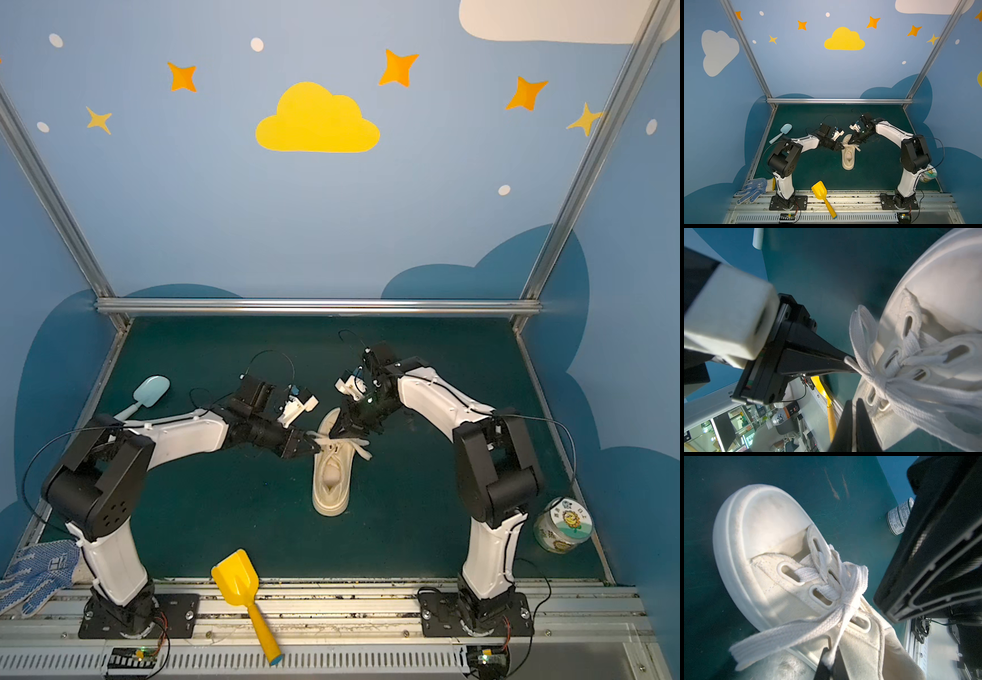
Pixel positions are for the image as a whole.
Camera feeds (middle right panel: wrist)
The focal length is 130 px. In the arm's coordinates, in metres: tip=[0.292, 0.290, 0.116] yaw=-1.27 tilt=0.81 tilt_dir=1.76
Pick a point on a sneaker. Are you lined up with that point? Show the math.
Sneaker: pixel (964, 277)
Where the gripper would land, going straight down: (909, 352)
Offset right in the image ≈ 0.038 m
Offset up in the image ≈ 0.082 m
Image right, in the arm's axes = (cos(yaw), sin(yaw)) = (cos(-1.27), sin(-1.27)) = (0.296, -0.955)
Image up, in the arm's axes = (-sin(yaw), cos(yaw)) = (0.955, 0.296)
Move = offset right · image right + offset up · image up = 0.038 · (0.296, -0.955) + 0.082 · (0.955, 0.296) = (0.090, -0.012) m
Goal = tip + move = (0.292, 0.290) + (0.090, -0.012) = (0.382, 0.278) m
Length of the move = √(0.090² + (-0.012)²) = 0.091 m
Lined up (within 0.02 m)? 0.091 ≥ 0.02, so no
